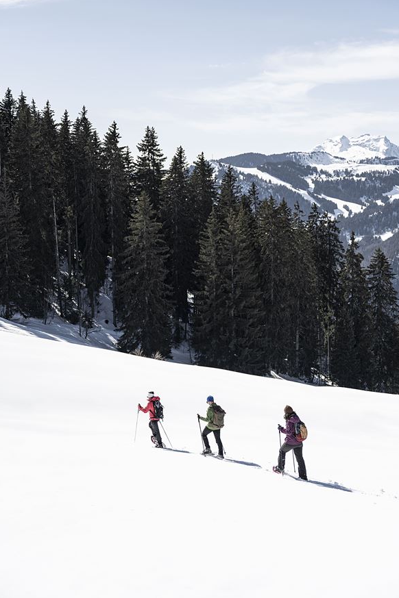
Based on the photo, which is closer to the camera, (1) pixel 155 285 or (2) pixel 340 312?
(1) pixel 155 285

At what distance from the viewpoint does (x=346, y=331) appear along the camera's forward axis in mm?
49328

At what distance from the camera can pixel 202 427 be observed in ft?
60.1

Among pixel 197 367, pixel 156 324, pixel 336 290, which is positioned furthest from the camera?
pixel 336 290

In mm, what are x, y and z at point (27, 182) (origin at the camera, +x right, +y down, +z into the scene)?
(-13481, -9150, 42220)

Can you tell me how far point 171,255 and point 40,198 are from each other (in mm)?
11708

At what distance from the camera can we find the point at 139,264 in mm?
40324

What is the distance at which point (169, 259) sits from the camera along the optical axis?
47075 millimetres

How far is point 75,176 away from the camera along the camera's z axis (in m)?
47.5

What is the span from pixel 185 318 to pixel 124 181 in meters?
13.5

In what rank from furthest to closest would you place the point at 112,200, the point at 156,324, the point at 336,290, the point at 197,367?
the point at 336,290
the point at 112,200
the point at 156,324
the point at 197,367

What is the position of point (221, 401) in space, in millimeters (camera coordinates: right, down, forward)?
(868, 3976, 20991)

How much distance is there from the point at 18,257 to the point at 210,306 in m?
14.4

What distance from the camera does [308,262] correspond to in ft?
151

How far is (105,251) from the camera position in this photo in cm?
4768

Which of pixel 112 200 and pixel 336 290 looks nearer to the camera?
pixel 112 200

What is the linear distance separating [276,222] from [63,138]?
2198 cm

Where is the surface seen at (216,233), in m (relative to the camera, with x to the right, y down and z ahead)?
(1.35, -5.07, 41.39)

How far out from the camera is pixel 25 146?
138 ft

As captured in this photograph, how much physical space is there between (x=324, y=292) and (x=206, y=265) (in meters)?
17.4

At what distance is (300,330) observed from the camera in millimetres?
47494

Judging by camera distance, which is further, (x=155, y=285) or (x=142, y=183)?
(x=142, y=183)

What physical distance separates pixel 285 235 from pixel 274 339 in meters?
8.73
